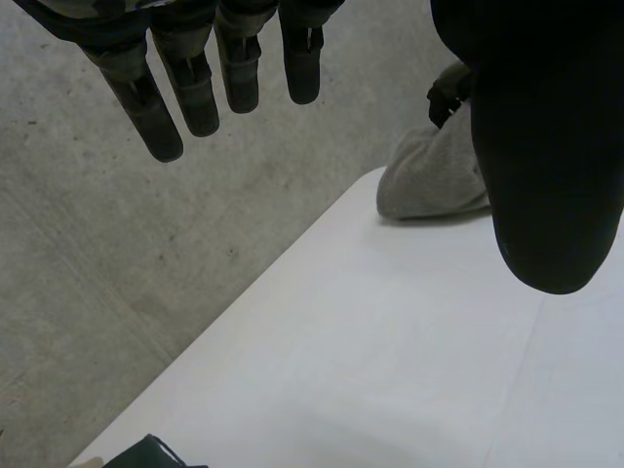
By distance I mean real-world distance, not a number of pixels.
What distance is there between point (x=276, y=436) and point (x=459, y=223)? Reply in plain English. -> Approximately 34.7 cm.
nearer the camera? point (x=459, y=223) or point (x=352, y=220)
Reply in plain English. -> That would be point (x=459, y=223).
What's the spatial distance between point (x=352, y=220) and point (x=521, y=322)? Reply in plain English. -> They're about 45.6 cm apart.
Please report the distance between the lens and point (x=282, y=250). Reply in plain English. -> 82.6 cm from the camera.
